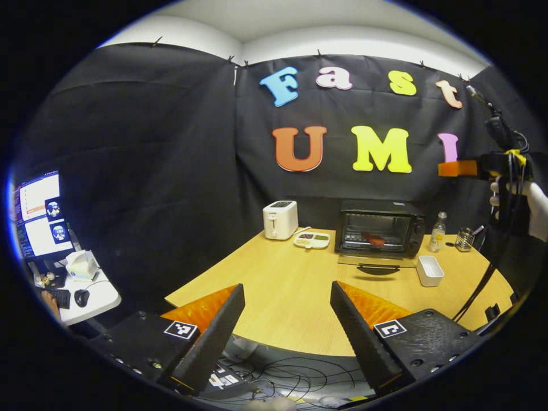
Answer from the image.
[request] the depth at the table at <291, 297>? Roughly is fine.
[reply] About 42 cm.
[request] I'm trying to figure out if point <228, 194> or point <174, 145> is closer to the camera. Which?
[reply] Point <174, 145> sits closer.
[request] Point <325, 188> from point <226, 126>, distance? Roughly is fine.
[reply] I'd say 70 cm.
